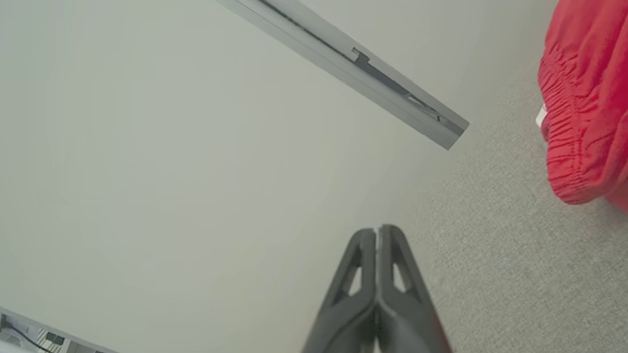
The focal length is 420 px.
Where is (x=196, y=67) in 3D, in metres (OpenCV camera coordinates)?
(-0.208, -0.193, 0.797)

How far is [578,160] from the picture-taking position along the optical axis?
0.648ft

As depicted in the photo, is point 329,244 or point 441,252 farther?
point 329,244

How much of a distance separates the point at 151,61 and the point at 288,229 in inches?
16.17

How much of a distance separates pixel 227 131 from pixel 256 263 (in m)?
0.312

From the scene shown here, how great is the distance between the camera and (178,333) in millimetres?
1087

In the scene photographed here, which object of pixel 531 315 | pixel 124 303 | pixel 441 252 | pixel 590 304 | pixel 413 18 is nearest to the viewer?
pixel 590 304

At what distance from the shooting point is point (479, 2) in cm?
68.2

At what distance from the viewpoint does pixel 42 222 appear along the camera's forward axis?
0.982m

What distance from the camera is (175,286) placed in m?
1.022

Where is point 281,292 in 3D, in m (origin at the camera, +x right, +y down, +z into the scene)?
(-0.078, 0.277, 0.995)

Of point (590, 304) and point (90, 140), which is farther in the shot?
point (90, 140)

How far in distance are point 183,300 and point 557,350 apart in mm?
968

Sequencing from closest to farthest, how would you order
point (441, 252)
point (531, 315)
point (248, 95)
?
point (531, 315) < point (441, 252) < point (248, 95)

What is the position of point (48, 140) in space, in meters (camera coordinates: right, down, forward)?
(-0.516, -0.068, 0.893)

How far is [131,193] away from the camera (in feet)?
3.037

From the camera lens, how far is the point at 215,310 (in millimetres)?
1044

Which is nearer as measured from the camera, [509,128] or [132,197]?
[509,128]

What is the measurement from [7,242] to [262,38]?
75.9cm

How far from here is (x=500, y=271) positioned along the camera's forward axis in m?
0.275

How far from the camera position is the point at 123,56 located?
0.804 meters

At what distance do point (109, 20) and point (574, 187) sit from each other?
80.1 centimetres

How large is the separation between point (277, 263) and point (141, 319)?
398 mm
